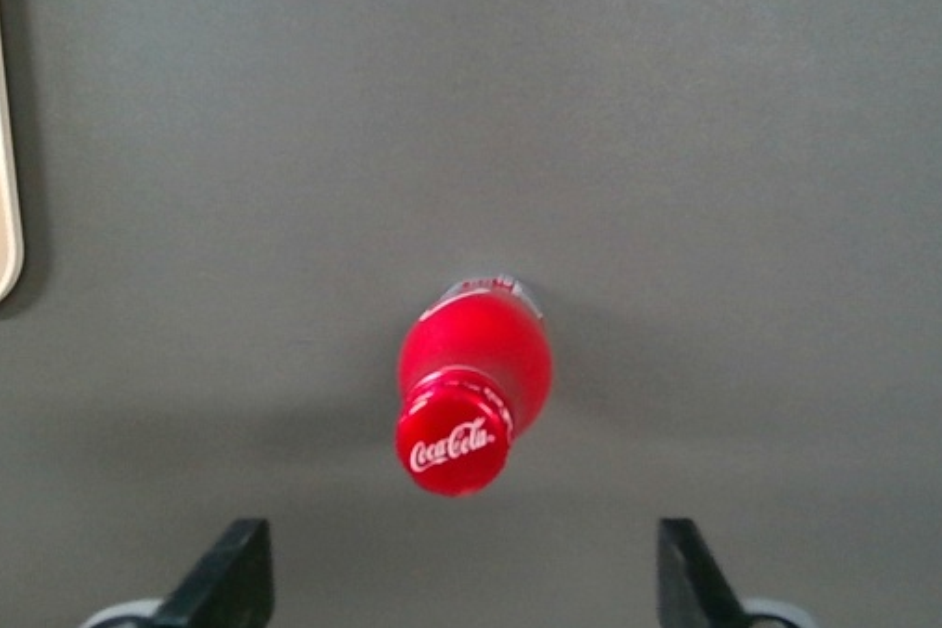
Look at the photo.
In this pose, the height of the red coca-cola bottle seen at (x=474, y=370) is 7.0 inches.
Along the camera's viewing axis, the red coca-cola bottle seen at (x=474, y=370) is 7.4 inches out.
